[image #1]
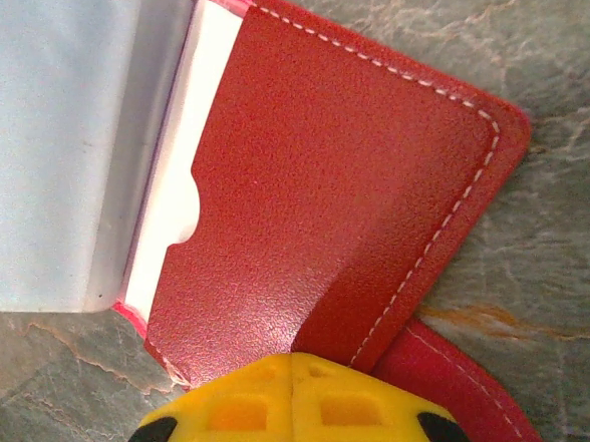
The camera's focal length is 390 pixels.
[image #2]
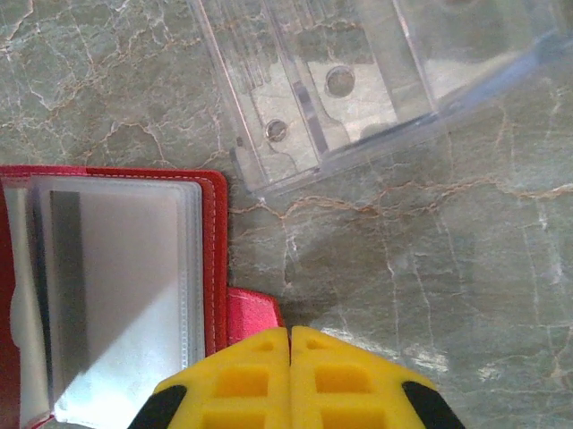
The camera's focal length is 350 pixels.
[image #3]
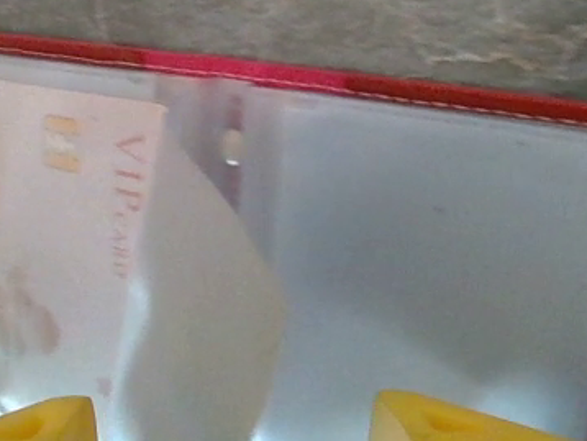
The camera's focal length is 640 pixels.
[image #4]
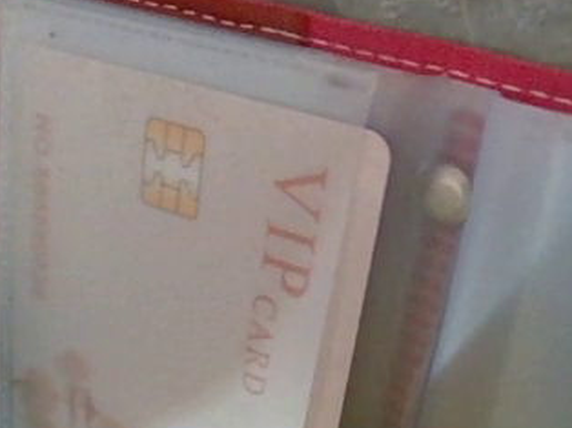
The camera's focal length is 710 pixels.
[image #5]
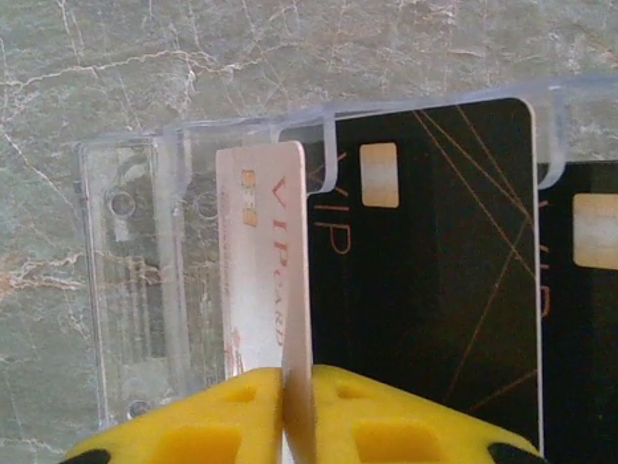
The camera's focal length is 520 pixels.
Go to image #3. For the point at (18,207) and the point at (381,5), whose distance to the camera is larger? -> point at (18,207)
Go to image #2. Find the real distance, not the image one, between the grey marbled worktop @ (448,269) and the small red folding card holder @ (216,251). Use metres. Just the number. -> 0.074
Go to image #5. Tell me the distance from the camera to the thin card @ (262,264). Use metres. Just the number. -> 0.100
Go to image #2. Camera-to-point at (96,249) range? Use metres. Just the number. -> 0.114
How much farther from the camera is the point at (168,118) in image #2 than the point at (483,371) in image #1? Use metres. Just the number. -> 0.051
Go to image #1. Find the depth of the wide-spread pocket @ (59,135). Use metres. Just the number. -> 0.093
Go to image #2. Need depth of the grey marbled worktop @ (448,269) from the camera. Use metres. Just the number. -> 0.105
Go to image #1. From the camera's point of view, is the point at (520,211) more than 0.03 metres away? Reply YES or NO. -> YES
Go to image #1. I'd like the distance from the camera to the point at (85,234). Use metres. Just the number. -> 0.105
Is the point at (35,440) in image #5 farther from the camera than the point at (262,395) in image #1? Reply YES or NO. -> YES
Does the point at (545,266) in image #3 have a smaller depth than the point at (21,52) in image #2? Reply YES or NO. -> YES
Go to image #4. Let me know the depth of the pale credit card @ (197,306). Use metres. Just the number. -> 0.102
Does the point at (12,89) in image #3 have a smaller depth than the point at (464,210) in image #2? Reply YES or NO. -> NO
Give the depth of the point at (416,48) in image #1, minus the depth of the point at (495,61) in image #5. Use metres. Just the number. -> -0.098
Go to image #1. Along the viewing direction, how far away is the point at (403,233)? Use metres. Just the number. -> 0.072
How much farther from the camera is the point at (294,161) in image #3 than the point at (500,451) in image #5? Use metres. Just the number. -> 0.053
